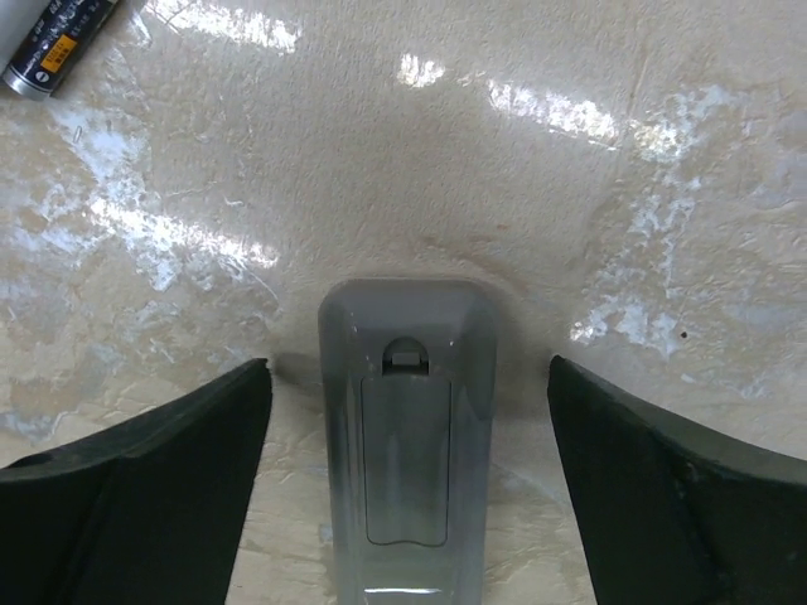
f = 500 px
the battery near (x=68, y=25) depth: 4.7 in
side shift to align with the battery near (x=68, y=25): 3.2 in to the left
